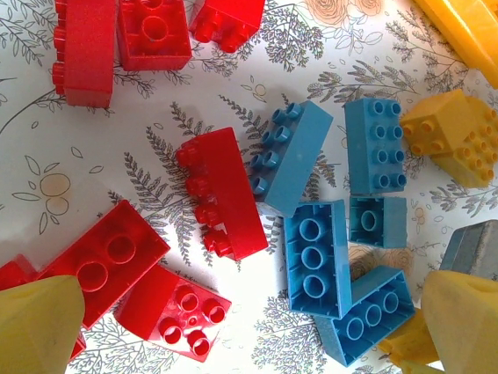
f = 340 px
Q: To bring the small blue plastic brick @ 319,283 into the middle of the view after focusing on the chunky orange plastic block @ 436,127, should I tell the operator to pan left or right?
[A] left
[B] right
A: A
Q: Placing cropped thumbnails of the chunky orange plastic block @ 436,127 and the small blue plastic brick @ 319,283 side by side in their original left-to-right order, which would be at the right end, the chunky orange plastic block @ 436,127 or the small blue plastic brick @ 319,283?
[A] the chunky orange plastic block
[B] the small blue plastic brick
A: A
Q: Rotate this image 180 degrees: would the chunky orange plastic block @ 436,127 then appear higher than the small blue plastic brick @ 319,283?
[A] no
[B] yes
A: A
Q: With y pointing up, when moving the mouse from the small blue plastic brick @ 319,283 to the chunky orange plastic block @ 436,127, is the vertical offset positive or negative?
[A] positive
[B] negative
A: A
